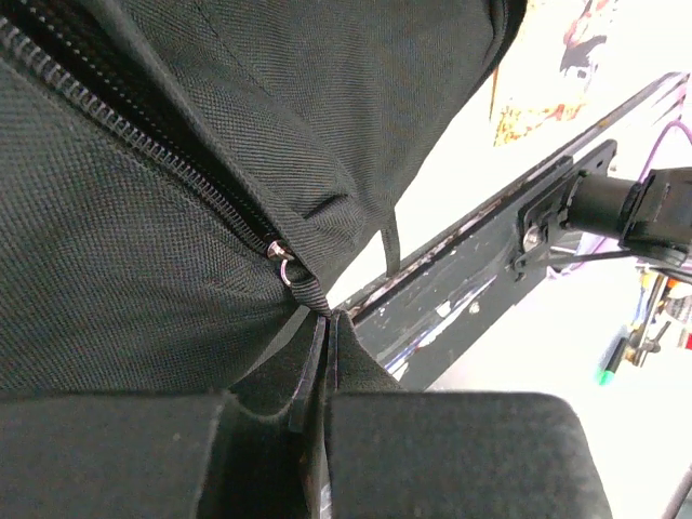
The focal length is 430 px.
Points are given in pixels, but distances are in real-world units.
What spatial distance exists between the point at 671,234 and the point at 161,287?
0.415m

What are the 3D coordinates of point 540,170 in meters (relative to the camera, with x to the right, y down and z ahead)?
(0.190, -0.094, 0.420)

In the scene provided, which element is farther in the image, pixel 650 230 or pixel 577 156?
pixel 577 156

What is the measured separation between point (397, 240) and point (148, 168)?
21.7 centimetres

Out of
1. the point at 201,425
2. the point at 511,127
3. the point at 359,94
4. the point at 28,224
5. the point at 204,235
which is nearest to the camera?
the point at 201,425

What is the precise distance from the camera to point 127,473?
29 millimetres

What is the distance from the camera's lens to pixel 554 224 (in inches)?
17.89

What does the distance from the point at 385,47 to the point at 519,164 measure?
0.241m

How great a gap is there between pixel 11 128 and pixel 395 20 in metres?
0.162

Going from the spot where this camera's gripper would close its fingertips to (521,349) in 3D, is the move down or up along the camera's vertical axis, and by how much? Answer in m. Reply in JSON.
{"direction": "down", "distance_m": 0.087}

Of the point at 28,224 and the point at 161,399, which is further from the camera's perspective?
the point at 28,224

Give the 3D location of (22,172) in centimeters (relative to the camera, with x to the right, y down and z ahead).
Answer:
(-7.7, -2.2, 9.9)

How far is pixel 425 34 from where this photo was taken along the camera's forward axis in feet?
0.683

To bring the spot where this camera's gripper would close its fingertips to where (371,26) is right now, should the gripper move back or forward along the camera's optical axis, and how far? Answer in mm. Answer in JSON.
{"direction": "forward", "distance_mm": 38}

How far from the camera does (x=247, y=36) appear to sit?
0.504 ft

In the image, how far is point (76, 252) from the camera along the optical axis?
11.3 centimetres

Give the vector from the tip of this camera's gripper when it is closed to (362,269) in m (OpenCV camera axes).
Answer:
(0.016, -0.015, 0.151)

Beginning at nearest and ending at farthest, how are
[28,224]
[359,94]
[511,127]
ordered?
[28,224], [359,94], [511,127]

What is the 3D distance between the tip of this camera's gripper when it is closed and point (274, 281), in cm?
2.8

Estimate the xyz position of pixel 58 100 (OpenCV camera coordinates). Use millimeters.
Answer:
(-70, -40, 101)

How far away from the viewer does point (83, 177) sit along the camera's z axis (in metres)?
0.108

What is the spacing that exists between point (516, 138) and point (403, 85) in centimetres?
20.1

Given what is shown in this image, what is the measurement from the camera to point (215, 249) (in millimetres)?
136

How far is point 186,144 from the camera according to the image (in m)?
0.125

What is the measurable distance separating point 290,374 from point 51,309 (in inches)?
3.00

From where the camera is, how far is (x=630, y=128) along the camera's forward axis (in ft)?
1.745

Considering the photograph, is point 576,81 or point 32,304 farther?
point 576,81
